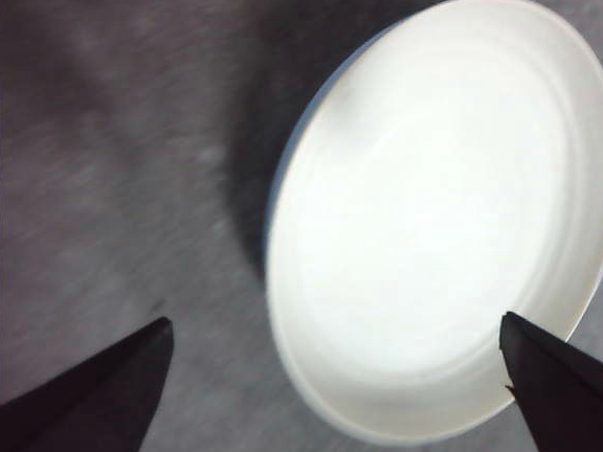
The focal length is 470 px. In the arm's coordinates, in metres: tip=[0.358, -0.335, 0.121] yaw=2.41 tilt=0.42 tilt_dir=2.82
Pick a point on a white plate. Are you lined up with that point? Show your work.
White plate: at (448, 189)
Going straight down, the gripper lands at: (272, 257)
Error right in the image ≈ 0.094 m
Error up in the image ≈ 0.018 m
Image right, in the arm's axes = (cos(yaw), sin(yaw)) = (cos(2.41), sin(2.41)) = (-0.744, 0.668)
Image up, in the arm's axes = (-sin(yaw), cos(yaw)) = (-0.668, -0.744)
Move = error right * image right + error up * image up = 0.094 * (-0.744, 0.668) + 0.018 * (-0.668, -0.744) = (-0.082, 0.049) m
Goal = tip + move = (0.358, -0.335) + (-0.082, 0.049) = (0.276, -0.286) m
Distance to move = sqrt((-0.082)^2 + 0.049^2) = 0.096 m
Lined up (within 0.02 m)? 0.096 >= 0.02, so no
